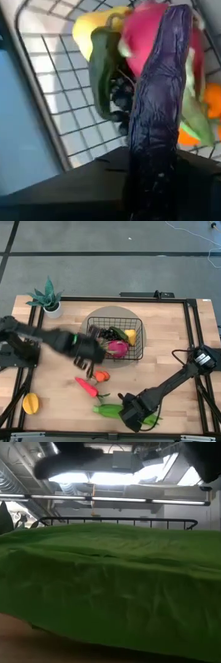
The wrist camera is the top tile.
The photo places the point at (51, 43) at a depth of 52.5 cm.
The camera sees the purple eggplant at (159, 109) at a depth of 8.4 cm.
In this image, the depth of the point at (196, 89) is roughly 25.3 cm.
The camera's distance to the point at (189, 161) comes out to 7.7 cm.
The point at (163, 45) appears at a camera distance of 8.6 cm.
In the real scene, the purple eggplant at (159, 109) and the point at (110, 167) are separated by 2.8 cm, point to point.
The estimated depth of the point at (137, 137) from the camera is 8.6 cm.
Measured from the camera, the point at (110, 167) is 6.9 cm away.
